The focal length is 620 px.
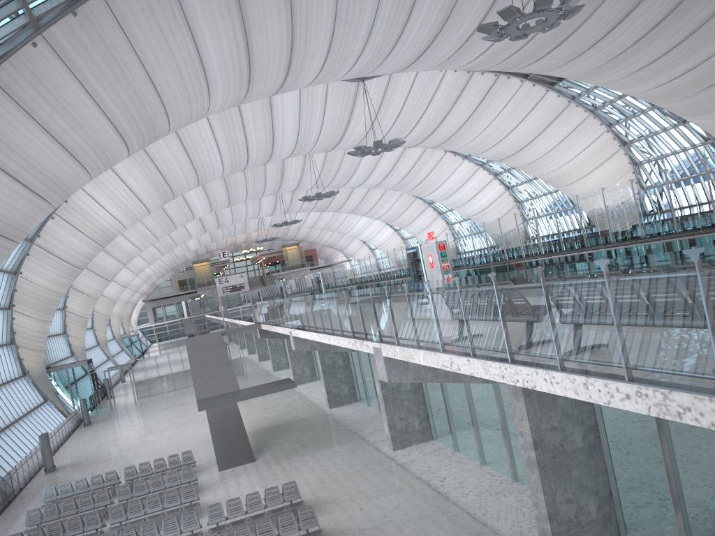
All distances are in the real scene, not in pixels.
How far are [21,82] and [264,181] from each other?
41.7 m

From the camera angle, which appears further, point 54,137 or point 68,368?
point 68,368

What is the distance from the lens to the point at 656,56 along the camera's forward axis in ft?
112

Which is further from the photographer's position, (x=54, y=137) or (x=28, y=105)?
(x=54, y=137)

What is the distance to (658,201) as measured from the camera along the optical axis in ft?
41.8

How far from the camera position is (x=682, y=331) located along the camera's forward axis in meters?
4.53

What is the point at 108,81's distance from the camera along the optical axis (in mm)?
23147

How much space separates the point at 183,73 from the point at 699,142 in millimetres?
38023

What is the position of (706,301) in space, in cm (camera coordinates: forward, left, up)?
(427, -241, -23)

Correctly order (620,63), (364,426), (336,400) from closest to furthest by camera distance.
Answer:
(364,426), (336,400), (620,63)

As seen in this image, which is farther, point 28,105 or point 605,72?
point 605,72

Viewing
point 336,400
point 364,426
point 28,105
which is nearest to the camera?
point 28,105

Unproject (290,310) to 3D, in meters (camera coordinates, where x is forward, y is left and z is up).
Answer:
(20.60, 2.22, -1.41)

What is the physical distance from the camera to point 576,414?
12838 mm

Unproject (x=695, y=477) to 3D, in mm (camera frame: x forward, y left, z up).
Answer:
(10657, -5810, -3611)

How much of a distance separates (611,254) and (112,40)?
18558 millimetres

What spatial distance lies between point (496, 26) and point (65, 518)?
23.4 m

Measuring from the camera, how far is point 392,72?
1386 inches

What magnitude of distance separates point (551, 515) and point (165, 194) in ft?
124

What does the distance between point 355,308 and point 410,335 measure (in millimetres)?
2981

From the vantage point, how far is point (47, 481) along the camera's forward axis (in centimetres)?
2793

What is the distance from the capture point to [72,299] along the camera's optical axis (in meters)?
57.6

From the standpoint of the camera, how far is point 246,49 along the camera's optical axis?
84.9 ft
